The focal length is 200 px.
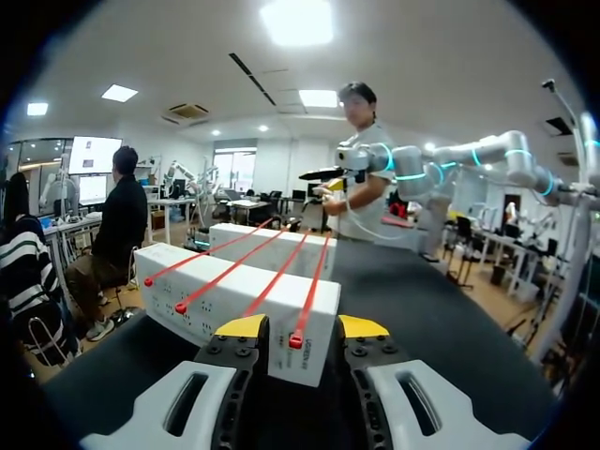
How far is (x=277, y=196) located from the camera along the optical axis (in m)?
3.978

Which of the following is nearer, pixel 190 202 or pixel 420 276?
pixel 420 276

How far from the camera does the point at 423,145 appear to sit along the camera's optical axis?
4127mm

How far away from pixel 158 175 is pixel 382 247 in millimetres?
5097

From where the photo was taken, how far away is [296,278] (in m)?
0.211

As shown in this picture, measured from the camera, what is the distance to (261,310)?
16.2 centimetres

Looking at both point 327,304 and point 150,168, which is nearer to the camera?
point 327,304

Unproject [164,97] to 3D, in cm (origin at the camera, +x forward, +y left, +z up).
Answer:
(221.4, 244.4, 234.0)

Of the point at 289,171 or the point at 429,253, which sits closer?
the point at 429,253

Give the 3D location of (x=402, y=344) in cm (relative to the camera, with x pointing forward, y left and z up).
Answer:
(24.3, -15.1, -17.4)

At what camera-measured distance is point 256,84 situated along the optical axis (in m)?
2.346

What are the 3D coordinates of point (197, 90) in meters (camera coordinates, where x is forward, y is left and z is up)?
(2.272, 1.743, 2.303)

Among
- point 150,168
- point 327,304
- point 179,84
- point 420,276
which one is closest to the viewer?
point 327,304

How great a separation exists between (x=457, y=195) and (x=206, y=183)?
5722 millimetres

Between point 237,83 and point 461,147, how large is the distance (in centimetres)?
305.8

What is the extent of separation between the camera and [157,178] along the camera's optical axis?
3.770 meters

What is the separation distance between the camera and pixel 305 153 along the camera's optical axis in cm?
484.9

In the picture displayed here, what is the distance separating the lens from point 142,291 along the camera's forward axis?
0.703 feet

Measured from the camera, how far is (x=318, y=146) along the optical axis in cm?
475.9

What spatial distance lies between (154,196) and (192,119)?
2.051 m

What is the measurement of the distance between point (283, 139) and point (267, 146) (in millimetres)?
474

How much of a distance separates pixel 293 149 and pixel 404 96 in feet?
10.529

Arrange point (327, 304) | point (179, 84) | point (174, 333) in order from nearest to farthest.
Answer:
point (327, 304) → point (174, 333) → point (179, 84)
